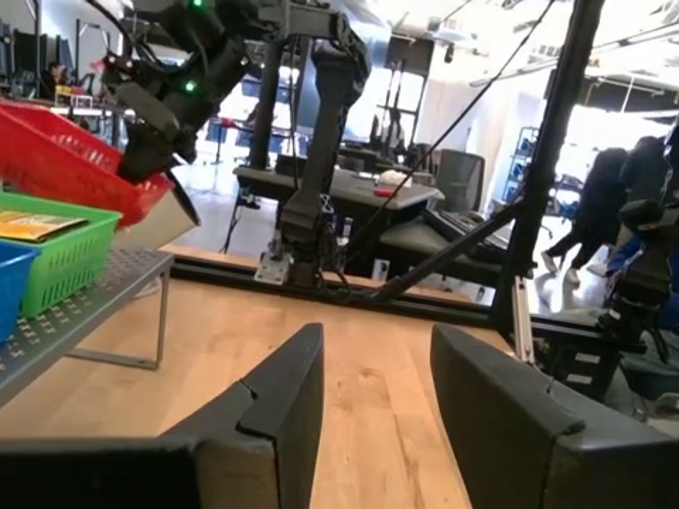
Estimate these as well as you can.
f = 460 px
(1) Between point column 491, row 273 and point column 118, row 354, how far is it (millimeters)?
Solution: 779 millimetres
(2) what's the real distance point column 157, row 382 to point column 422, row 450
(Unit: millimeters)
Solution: 289 millimetres
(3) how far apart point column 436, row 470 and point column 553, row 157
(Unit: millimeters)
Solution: 546 millimetres
